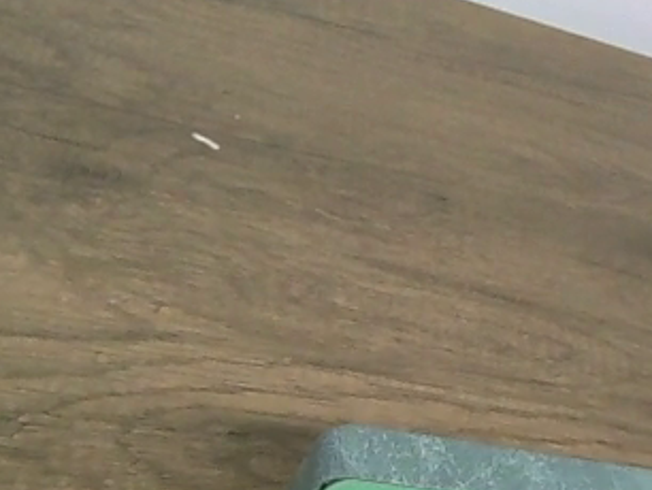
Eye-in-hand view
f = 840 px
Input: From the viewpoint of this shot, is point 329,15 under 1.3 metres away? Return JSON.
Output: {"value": true}
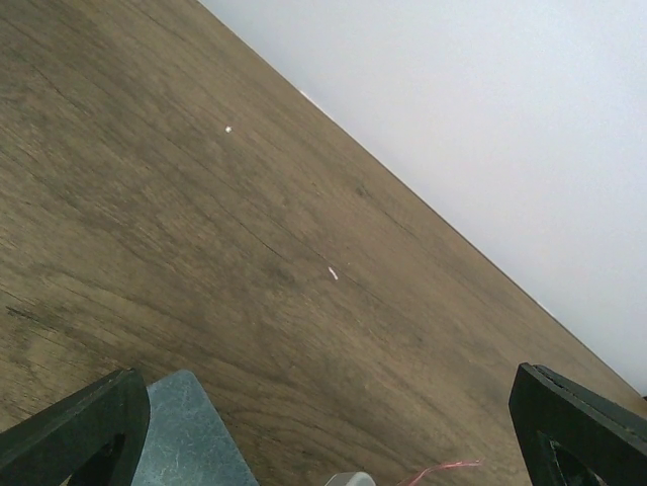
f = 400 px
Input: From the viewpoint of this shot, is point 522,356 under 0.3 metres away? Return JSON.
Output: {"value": false}
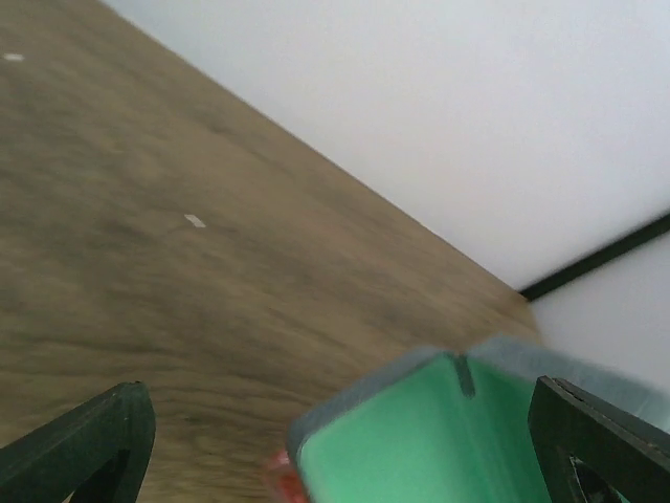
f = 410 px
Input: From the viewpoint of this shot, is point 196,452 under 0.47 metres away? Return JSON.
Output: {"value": true}
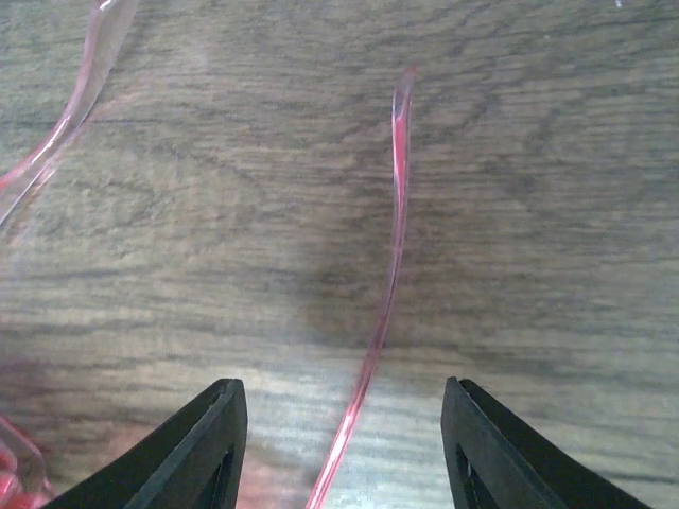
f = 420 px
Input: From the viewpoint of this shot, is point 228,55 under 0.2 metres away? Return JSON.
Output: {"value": true}
